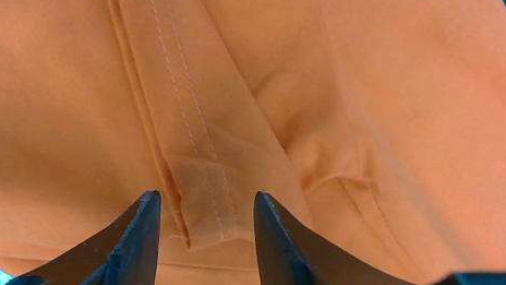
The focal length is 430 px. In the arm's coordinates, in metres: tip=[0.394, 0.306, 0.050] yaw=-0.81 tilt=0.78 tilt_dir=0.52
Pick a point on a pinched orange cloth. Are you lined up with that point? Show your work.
Pinched orange cloth: pixel (76, 48)
Spot straight below the gripper: (197, 192)
Error right in the image ≈ -0.042 m
Error up in the image ≈ 0.054 m
Image right, in the arm's axes = (cos(yaw), sin(yaw)) = (cos(-0.81), sin(-0.81)) = (0.689, -0.724)
Image up, in the arm's axes = (-sin(yaw), cos(yaw)) = (0.724, 0.689)
Move = error right × image right + error up × image up = -0.042 × (0.689, -0.724) + 0.054 × (0.724, 0.689) = (0.010, 0.068) m
Target = tip + move = (0.394, 0.306) + (0.010, 0.068) = (0.404, 0.374) m
Length of the move = √(0.010² + 0.068²) = 0.069 m
Lined up (within 0.02 m)? 0.069 ≥ 0.02, so no
